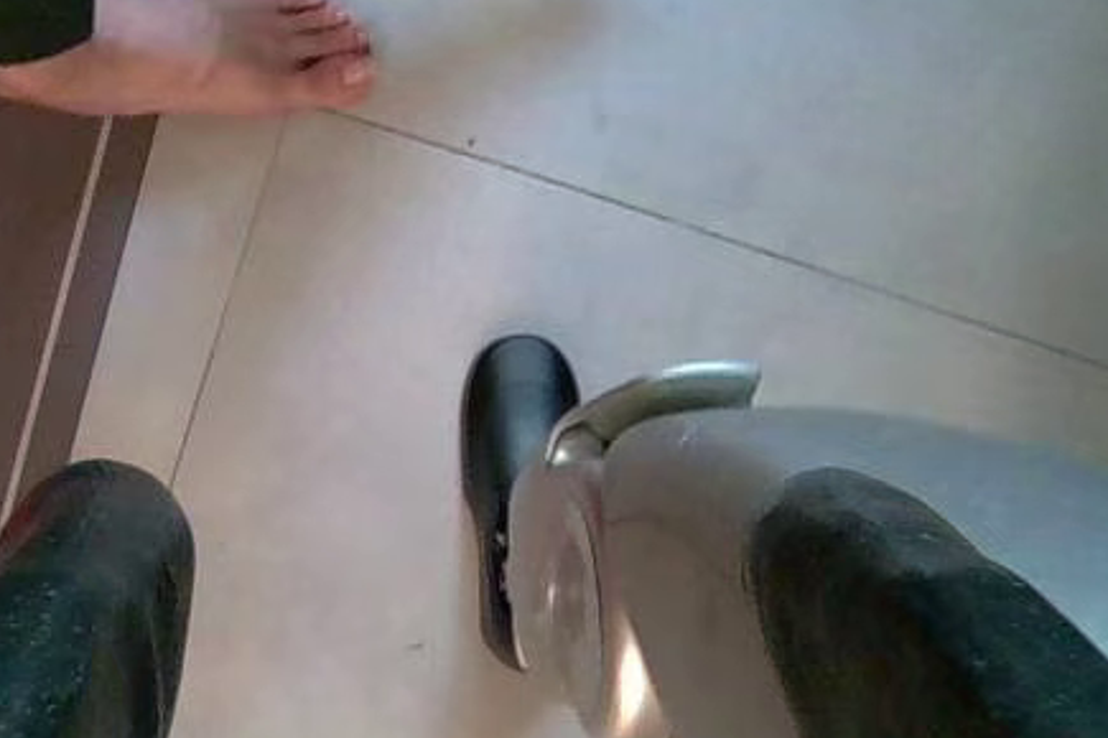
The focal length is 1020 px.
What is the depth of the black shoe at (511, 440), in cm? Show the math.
Real size ≈ 16.0 cm
Endpoints: (479, 593), (533, 336)
Apparent size = √((533 - 479)² + (593 - 336)²) = 263 px
Distance from the camera = focal length × real size / apparent size = 1020 × 16.0 / 263 = 62.1 cm
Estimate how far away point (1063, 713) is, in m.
0.061
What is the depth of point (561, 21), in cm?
60.9
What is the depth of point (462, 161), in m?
0.616
